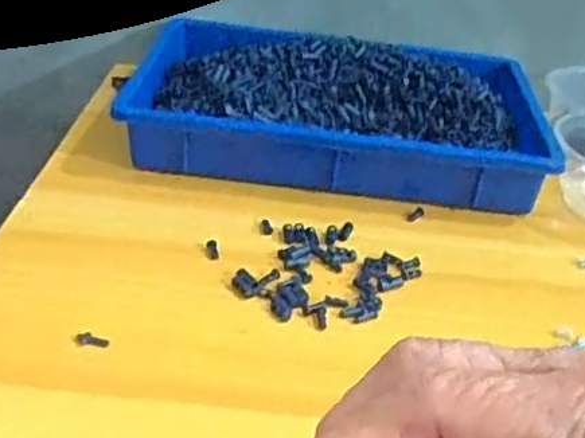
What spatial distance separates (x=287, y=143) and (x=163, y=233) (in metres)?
0.133

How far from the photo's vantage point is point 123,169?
66.1 cm

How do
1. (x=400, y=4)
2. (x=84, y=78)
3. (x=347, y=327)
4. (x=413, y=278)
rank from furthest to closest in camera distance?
(x=84, y=78) > (x=400, y=4) > (x=413, y=278) > (x=347, y=327)

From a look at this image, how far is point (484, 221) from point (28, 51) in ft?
1.784

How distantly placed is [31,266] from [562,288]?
0.380 meters

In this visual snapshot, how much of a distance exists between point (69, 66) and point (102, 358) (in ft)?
1.643

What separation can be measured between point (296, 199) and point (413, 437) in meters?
0.465

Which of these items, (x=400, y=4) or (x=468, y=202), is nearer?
(x=468, y=202)

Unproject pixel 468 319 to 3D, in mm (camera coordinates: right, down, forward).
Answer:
(122, 69, 532)

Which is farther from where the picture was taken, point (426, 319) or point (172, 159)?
point (172, 159)

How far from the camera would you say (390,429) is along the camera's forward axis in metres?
0.183

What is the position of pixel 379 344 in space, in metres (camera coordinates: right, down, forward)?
(0.056, 0.080, 0.490)

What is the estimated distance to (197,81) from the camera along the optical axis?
2.324ft

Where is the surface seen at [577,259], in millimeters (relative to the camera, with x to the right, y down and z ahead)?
(224, 32, 601)

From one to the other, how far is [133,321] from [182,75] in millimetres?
303

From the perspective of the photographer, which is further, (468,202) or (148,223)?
(468,202)

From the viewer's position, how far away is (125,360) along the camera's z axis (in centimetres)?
46.9

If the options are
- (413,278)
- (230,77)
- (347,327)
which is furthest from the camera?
(230,77)

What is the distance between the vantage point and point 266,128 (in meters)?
0.636

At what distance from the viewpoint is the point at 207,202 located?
629 millimetres

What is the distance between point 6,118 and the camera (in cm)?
93.3

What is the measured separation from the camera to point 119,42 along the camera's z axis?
852mm

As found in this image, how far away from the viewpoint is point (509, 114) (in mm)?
722
